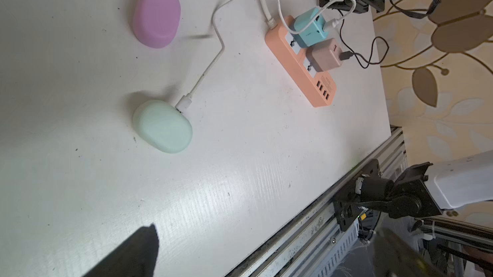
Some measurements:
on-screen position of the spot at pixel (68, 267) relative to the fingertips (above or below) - below
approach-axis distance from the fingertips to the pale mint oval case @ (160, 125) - 12.7 cm
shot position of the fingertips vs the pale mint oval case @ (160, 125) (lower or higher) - lower
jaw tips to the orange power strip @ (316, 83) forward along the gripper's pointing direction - 29.4 cm
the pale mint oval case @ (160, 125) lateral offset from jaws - left by 10.2 cm
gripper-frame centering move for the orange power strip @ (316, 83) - right by 8.7 cm / down by 4.1 cm
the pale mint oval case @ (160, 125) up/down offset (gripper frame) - down by 2.0 cm
